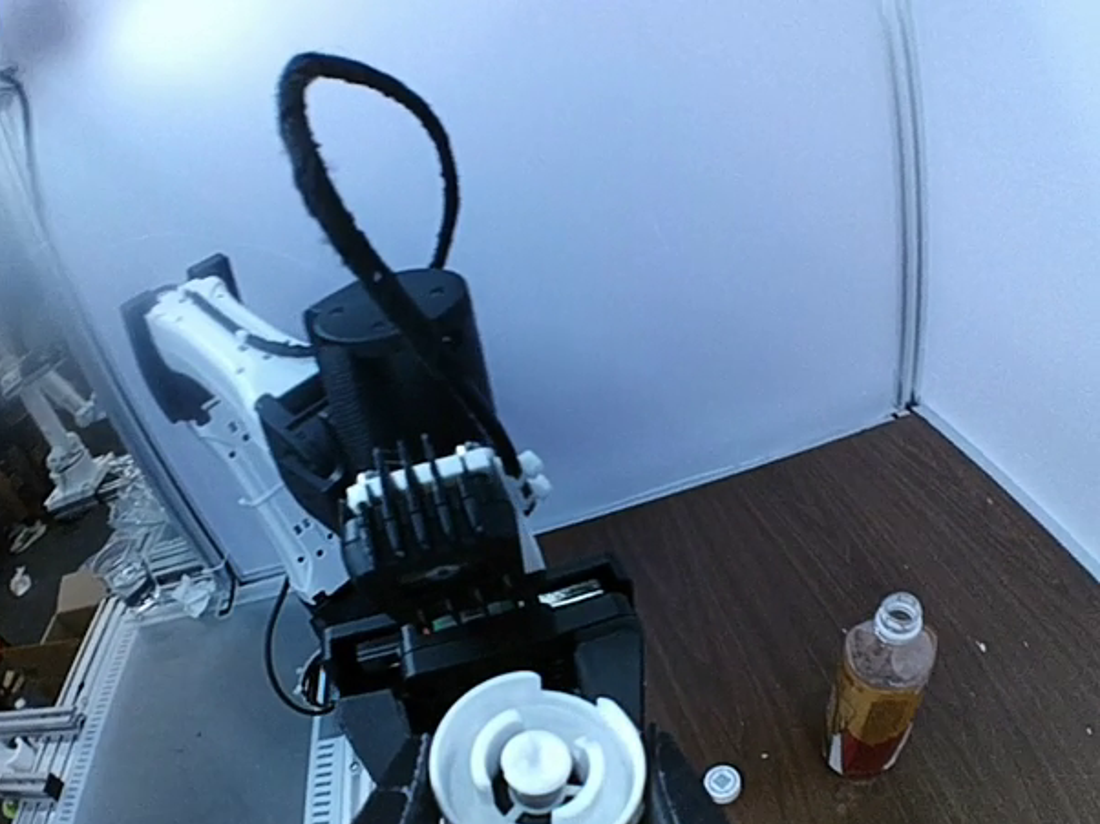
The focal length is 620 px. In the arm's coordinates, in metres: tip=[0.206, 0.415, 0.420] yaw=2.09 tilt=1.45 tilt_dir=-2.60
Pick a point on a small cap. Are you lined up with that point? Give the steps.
Small cap: at (724, 781)
Spot straight below the gripper: (534, 766)
Error right in the picture ≈ 0.064 m
Error up in the picture ≈ 0.174 m (measured in the arm's xy plane; from this camera angle, the point appears below the landing spot)
Picture right, in the arm's axes = (cos(yaw), sin(yaw)) = (cos(2.09), sin(2.09)) = (-0.496, 0.868)
Picture up, in the arm's axes = (-sin(yaw), cos(yaw)) = (-0.868, -0.496)
Move = error right × picture right + error up × picture up = 0.064 × (-0.496, 0.868) + 0.174 × (-0.868, -0.496) = (-0.183, -0.031) m
Goal = tip + move = (0.206, 0.415) + (-0.183, -0.031) = (0.023, 0.384) m
Distance to move = √((-0.183)² + (-0.031)²) = 0.186 m
Lined up (within 0.02 m)? 0.186 ≥ 0.02, so no
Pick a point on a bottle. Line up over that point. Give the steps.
Bottle: at (890, 653)
Spot straight below the gripper: (534, 766)
Error right in the picture ≈ 0.176 m
Error up in the picture ≈ 0.162 m
Picture right, in the arm's axes = (cos(yaw), sin(yaw)) = (cos(2.09), sin(2.09)) = (-0.496, 0.868)
Picture up, in the arm's axes = (-sin(yaw), cos(yaw)) = (-0.868, -0.496)
Move = error right × picture right + error up × picture up = 0.176 × (-0.496, 0.868) + 0.162 × (-0.868, -0.496) = (-0.228, 0.072) m
Goal = tip + move = (0.206, 0.415) + (-0.228, 0.072) = (-0.022, 0.487) m
Distance to move = √((-0.228)² + 0.072²) = 0.239 m
Lined up already (within 0.02 m)? 0.239 ≥ 0.02, so no
